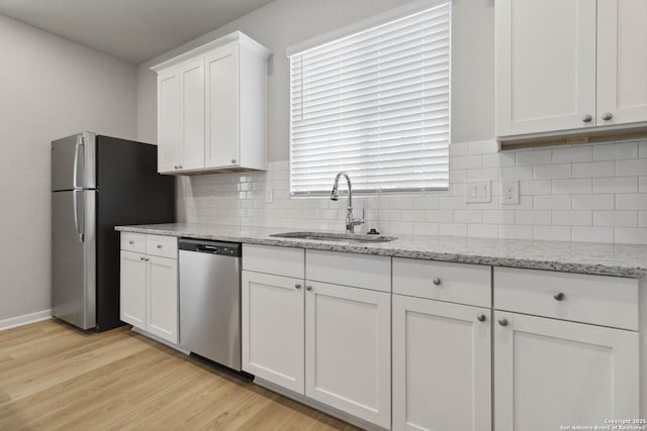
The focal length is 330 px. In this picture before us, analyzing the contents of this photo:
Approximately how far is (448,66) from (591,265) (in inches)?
53.9

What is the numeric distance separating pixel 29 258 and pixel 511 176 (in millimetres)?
3960

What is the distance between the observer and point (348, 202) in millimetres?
2199

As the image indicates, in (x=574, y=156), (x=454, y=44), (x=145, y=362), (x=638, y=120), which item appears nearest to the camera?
(x=638, y=120)

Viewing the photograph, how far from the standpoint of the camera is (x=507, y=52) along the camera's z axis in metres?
1.45

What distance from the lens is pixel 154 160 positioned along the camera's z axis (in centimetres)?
321

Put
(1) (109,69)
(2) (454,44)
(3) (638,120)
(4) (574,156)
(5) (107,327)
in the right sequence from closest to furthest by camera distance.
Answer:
(3) (638,120), (4) (574,156), (2) (454,44), (5) (107,327), (1) (109,69)

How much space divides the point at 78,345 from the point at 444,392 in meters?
2.72

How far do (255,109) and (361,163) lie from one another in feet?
3.24

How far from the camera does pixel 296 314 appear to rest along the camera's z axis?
5.59 ft

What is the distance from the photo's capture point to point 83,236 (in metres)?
2.75

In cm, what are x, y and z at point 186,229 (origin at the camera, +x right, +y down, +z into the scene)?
(-104, 11, 250)

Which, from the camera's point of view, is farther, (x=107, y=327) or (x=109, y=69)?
(x=109, y=69)

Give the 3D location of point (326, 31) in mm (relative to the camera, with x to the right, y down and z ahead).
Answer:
(18, -1330, 2387)

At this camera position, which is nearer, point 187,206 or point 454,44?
point 454,44

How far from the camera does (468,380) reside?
1253mm

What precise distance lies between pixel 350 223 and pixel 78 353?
7.32 feet

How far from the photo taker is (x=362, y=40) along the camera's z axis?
2236mm

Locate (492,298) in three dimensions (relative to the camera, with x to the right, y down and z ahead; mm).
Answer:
(615, 301, 1199)

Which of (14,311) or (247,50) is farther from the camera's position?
(14,311)

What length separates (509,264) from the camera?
1151 mm

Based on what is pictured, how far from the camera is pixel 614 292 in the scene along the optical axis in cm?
101

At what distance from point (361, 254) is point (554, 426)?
893mm
